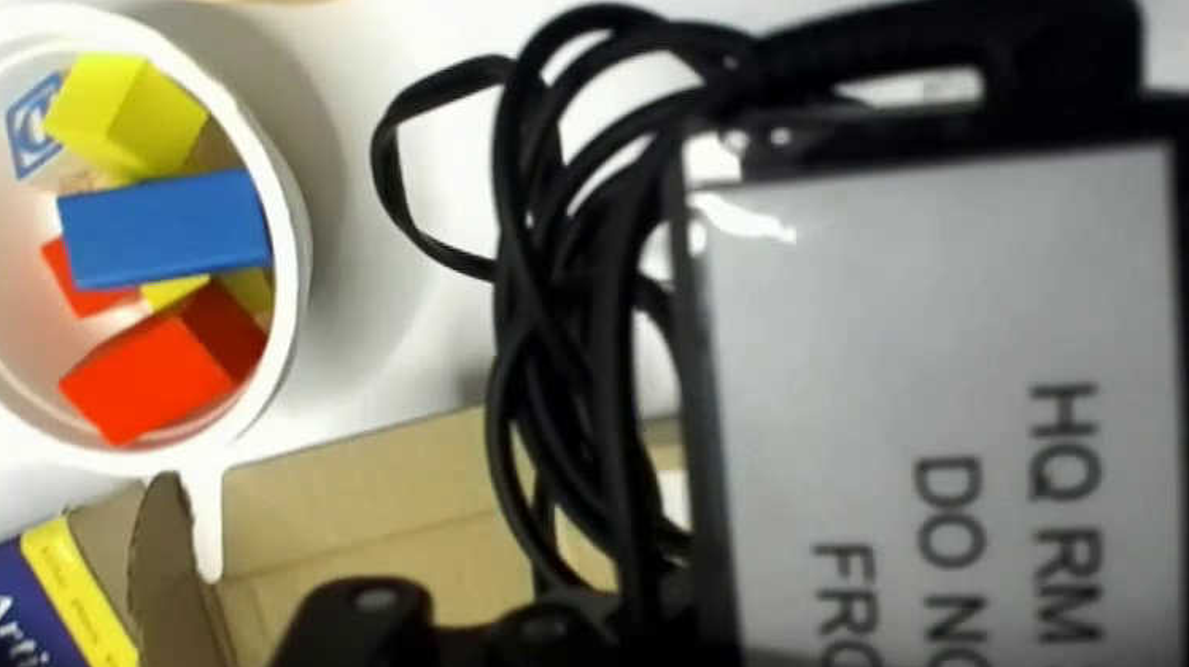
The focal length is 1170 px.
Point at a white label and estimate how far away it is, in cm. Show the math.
Position in the image: (943, 308)
Endpoints: (727, 509), (1180, 477)
Size in pixels = √((1180 − 727)² + (509 − 477)²) = 454 px
Real size ≈ 4.1 cm
Depth = focal length × real size ÷ size in pixels = 1170 × 4.1 ÷ 454 = 10.6 cm
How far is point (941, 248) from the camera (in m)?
0.10
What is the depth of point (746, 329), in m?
0.11
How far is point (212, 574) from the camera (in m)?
0.35
